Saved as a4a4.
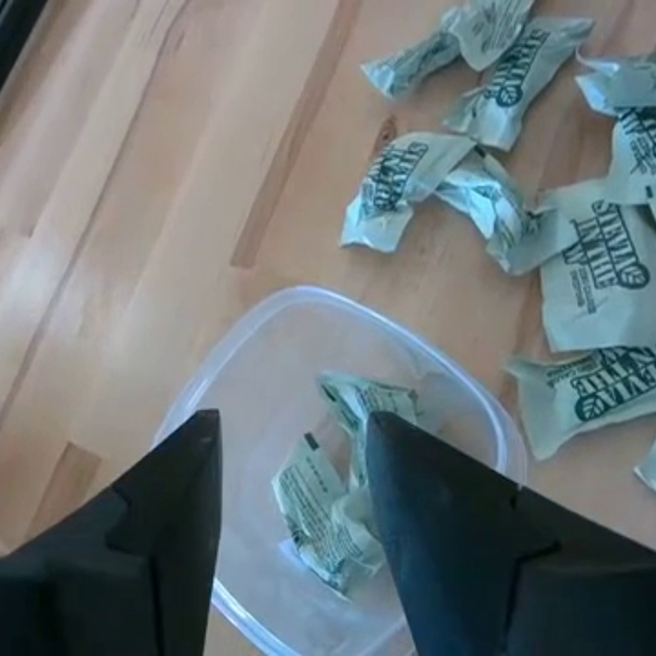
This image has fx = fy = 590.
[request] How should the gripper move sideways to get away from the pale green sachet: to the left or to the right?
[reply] left
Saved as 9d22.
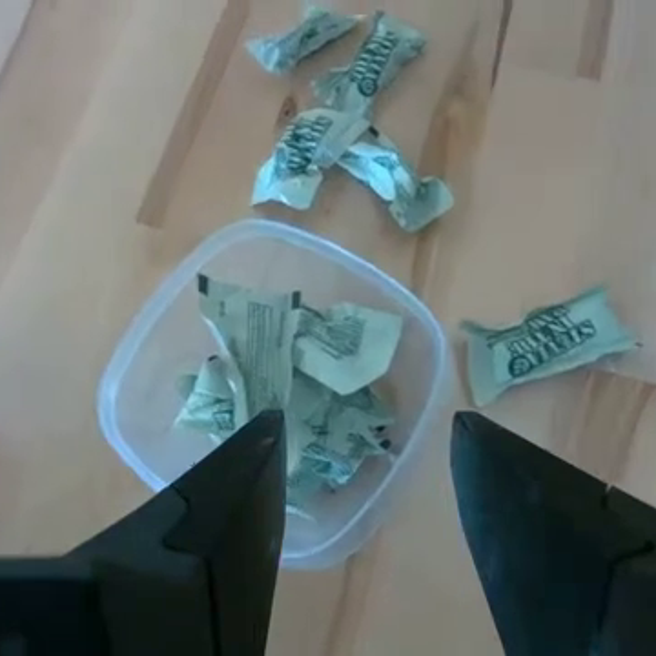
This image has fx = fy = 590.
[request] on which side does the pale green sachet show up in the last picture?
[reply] right
